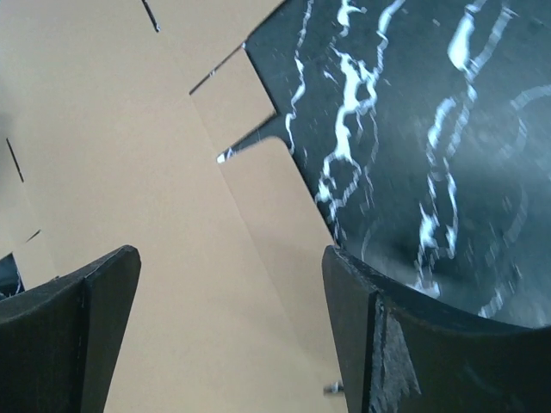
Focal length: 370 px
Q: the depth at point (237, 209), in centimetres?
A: About 27.6 cm.
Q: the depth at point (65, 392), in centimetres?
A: About 8.5 cm.
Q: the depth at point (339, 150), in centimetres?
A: About 23.8 cm.
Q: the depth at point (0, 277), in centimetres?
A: About 45.9 cm.
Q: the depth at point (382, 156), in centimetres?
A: About 22.6 cm.
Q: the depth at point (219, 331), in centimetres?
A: About 29.4 cm.
